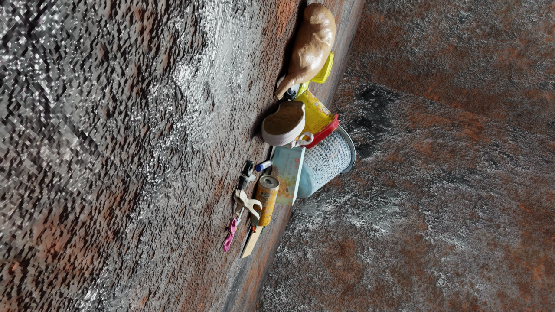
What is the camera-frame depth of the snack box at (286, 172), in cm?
110.2
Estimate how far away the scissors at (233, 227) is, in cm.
91.5
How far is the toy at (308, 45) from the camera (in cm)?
87.9
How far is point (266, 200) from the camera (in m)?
1.054
